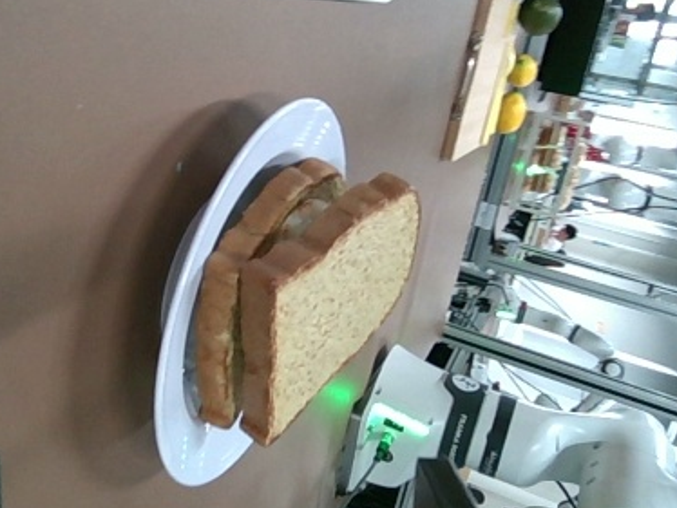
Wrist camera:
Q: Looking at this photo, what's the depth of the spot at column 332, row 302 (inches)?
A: 14.3 inches
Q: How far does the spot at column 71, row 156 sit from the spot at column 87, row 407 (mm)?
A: 124 millimetres
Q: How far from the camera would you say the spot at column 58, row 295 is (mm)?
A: 266 millimetres
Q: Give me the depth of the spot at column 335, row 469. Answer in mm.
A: 947 millimetres
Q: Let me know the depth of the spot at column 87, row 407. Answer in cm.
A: 31.1 centimetres
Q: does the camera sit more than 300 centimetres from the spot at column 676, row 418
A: no
